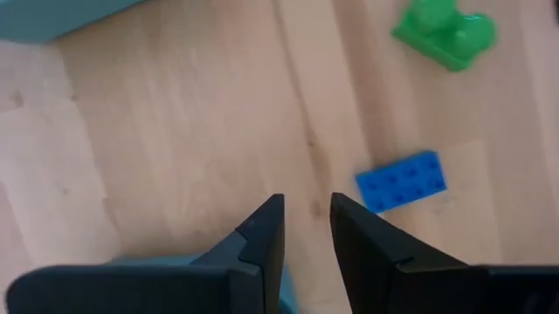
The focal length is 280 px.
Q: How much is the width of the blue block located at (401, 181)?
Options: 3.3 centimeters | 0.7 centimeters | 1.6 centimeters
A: 3.3 centimeters
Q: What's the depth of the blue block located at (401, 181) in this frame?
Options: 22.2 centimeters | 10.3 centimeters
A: 22.2 centimeters
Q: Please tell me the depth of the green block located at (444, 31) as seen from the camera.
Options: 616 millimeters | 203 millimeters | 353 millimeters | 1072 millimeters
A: 203 millimeters
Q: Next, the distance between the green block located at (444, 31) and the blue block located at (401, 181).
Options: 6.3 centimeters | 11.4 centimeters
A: 11.4 centimeters
